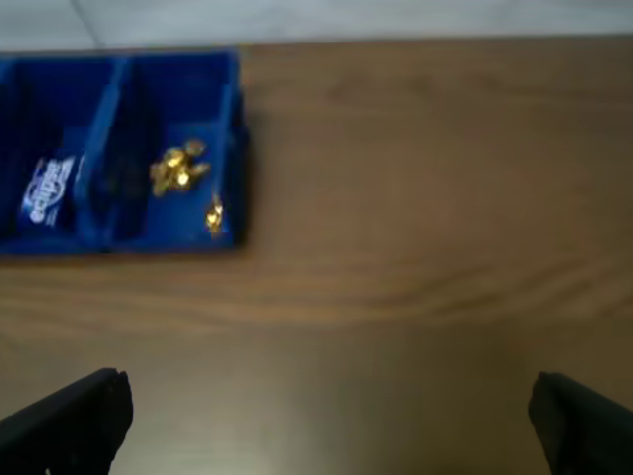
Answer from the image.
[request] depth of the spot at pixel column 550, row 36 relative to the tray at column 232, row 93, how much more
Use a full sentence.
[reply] The distance from the camera to the spot at pixel column 550, row 36 exceeds that to the tray at column 232, row 93 by 158 millimetres.
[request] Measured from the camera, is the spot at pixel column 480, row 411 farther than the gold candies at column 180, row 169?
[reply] No
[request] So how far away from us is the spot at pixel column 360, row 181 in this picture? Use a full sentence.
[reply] The spot at pixel column 360, row 181 lies at roughly 403 millimetres from the camera.
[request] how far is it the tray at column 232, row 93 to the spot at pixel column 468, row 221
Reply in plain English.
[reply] Straight-line distance, the tray at column 232, row 93 to the spot at pixel column 468, row 221: 226 millimetres.
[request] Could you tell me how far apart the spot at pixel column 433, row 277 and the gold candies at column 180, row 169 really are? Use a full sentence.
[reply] A straight line from the spot at pixel column 433, row 277 to the gold candies at column 180, row 169 would be 245 millimetres long.
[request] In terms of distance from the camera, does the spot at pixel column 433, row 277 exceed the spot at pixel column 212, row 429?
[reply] Yes
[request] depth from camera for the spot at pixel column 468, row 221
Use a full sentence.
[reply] Along the camera's viewing axis, the spot at pixel column 468, row 221 is 377 millimetres out.
